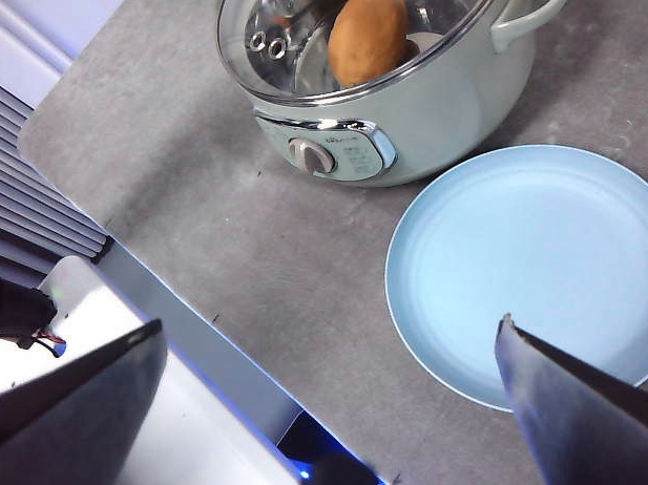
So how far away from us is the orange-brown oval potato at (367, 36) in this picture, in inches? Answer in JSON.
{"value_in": 15.1}
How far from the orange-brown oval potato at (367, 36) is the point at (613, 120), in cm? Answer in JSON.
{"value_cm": 20.9}
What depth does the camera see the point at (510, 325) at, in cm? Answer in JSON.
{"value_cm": 12.7}
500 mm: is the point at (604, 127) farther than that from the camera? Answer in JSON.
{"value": false}
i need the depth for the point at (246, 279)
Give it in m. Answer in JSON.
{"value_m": 0.465}
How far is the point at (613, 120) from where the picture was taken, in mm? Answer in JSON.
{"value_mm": 375}
